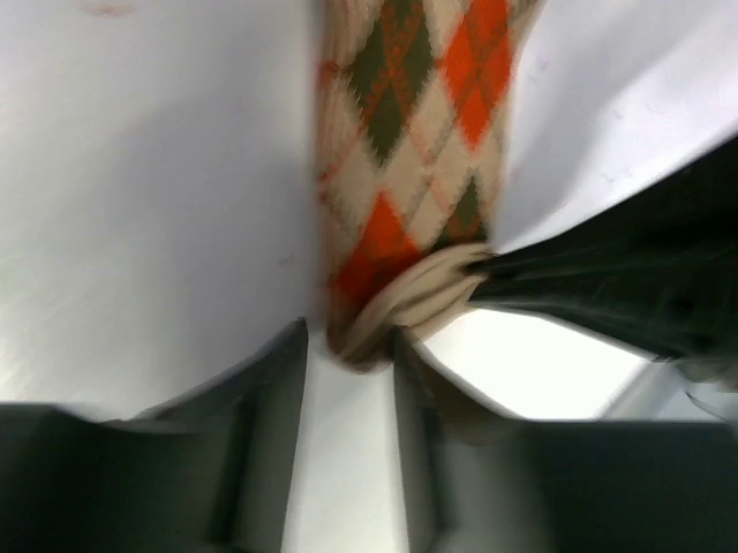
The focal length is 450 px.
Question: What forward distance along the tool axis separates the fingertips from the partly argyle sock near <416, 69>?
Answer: around 1.9 inches

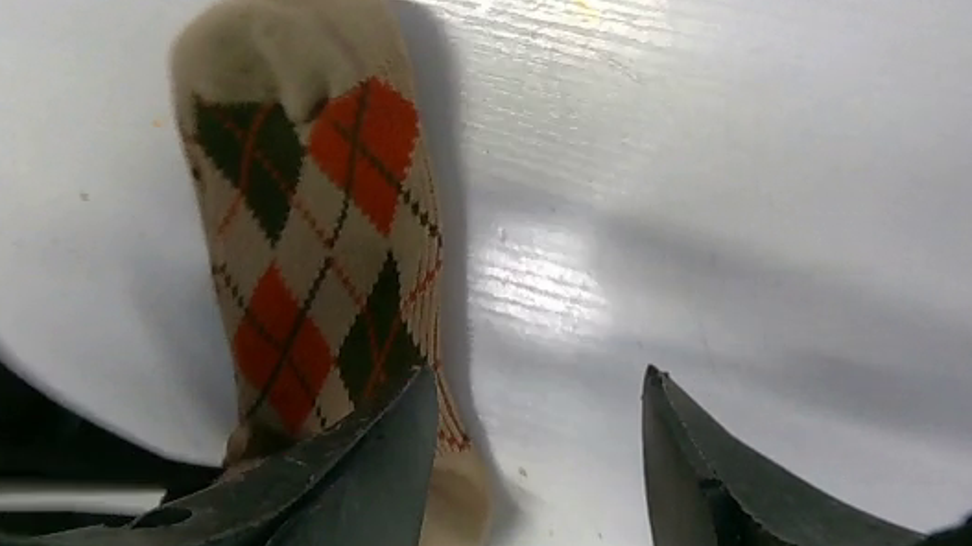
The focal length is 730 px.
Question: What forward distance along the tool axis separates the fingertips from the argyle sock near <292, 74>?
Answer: around 3.4 inches

